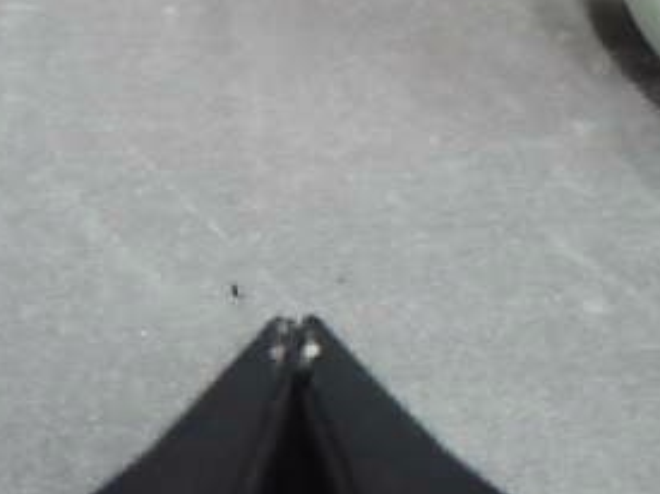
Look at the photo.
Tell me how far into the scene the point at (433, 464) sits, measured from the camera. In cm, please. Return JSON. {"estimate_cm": 9.6}
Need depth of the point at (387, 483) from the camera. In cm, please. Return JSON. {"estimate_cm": 9.2}
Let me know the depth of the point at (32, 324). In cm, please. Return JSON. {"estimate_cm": 27.1}
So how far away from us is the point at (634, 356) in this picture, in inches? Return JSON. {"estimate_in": 11.2}
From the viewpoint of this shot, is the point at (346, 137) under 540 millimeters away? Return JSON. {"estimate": true}
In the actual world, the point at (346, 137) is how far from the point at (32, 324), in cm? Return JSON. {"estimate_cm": 11.5}
